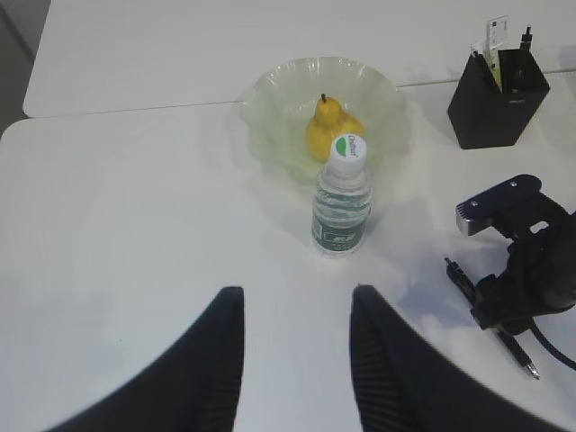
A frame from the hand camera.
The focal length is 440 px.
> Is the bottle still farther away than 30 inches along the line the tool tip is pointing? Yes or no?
No
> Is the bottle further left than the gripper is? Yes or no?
No
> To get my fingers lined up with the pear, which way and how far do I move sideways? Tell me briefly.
About 1.8 inches to the right, I think.
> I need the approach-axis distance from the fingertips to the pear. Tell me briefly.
16.9 inches forward.
